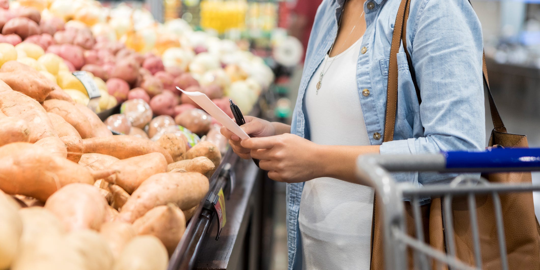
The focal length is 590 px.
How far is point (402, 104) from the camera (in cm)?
103.9
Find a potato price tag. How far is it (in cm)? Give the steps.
Position in the image: (220, 210)
Edge pixels: (219, 237), (220, 189)
Apparent size = √((220 − 219)² + (237 − 189)²) = 48 px
Real size ≈ 9.4 cm
Distance = focal length × real size / apparent size = 590 × 9.4 / 48 = 115.5 cm
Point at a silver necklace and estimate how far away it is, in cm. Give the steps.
Position in the image: (331, 47)
Edge pixels: (315, 93), (362, 11)
Apparent size = √((362 − 315)² + (93 − 11)²) = 95 px
Real size ≈ 18.8 cm
Distance = focal length × real size / apparent size = 590 × 18.8 / 95 = 116.8 cm
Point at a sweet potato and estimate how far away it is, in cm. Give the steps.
Position in the image: (123, 147)
Edge pixels: (82, 142), (170, 154)
Apparent size = √((170 − 82)² + (154 − 142)²) = 89 px
Real size ≈ 16.8 cm
Distance = focal length × real size / apparent size = 590 × 16.8 / 89 = 111.4 cm
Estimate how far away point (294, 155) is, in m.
1.005
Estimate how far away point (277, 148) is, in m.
1.011
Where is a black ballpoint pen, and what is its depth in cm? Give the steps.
Position in the image: (239, 120)
Edge pixels: (229, 98), (258, 166)
Apparent size = √((258 − 229)² + (166 − 98)²) = 74 px
Real size ≈ 13.8 cm
Distance = focal length × real size / apparent size = 590 × 13.8 / 74 = 110.0 cm
